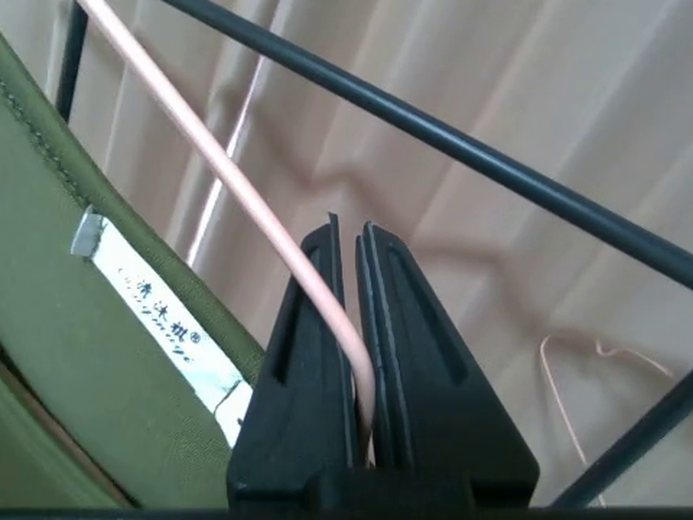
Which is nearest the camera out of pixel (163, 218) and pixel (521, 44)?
Pixel (521, 44)
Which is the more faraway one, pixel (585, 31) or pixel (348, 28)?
Pixel (348, 28)
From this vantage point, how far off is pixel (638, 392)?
0.556 metres
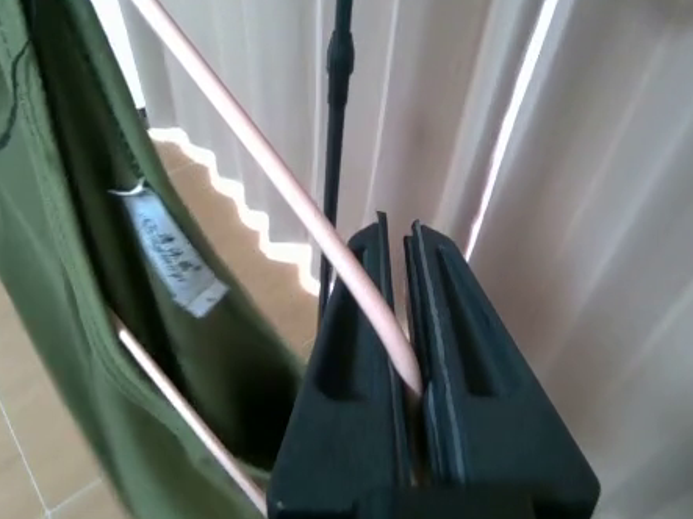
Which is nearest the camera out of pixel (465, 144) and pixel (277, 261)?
Pixel (465, 144)
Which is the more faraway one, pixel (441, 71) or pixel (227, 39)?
Pixel (227, 39)
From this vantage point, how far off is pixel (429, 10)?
0.621 metres
